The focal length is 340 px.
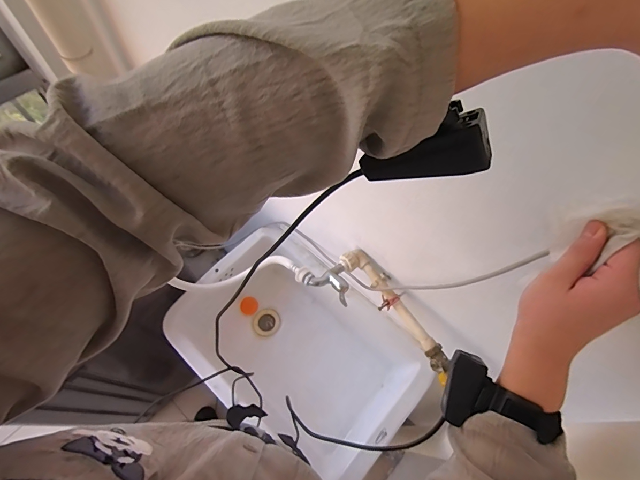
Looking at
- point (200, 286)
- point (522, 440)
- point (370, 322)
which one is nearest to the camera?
point (522, 440)

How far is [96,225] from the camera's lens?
0.586ft

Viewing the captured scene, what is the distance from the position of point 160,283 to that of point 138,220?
0.271 ft

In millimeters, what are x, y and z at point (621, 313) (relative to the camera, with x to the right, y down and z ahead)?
(264, 64, 301)

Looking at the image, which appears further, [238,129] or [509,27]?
[238,129]

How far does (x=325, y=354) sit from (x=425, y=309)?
1.386 ft

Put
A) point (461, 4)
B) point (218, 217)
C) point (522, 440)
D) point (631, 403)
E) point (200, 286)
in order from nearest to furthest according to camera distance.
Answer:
point (461, 4) < point (218, 217) < point (522, 440) < point (631, 403) < point (200, 286)

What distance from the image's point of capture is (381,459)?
4.648ft

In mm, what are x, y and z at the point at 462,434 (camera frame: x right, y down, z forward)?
(143, 196, 346)

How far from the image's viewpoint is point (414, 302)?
2.337ft

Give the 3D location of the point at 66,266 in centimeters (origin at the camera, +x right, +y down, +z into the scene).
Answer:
(-12.8, 1.3, 17.4)

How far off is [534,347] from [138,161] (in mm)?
353

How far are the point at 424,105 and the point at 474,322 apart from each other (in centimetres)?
60.1

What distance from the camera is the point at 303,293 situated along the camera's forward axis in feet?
3.484

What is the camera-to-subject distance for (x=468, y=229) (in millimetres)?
476

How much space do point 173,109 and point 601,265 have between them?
1.183ft

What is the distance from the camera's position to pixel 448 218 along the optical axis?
0.494 m

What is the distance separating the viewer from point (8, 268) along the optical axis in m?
0.159

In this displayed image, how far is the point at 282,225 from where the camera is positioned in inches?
37.98

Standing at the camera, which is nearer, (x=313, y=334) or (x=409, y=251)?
(x=409, y=251)

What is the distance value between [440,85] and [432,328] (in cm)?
62.7

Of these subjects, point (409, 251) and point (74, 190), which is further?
point (409, 251)

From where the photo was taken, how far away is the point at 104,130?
0.170 metres
